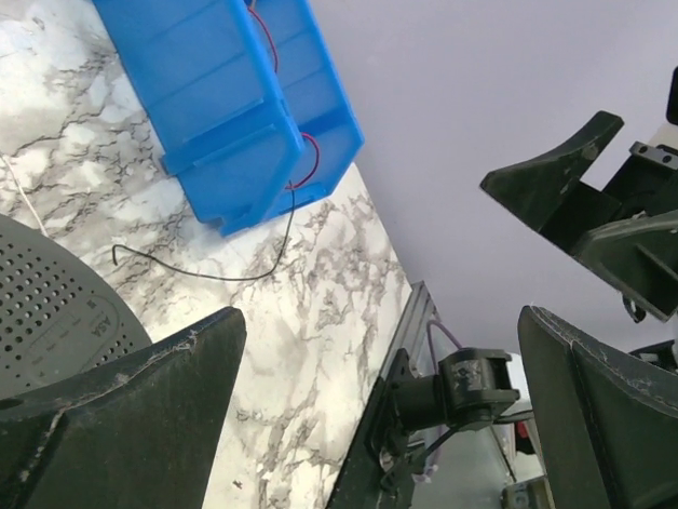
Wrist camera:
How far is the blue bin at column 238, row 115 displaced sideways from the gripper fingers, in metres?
Left: 0.107 metres
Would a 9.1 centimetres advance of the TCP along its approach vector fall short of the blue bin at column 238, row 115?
Yes
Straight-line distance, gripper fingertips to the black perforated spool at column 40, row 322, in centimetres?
13.4 centimetres
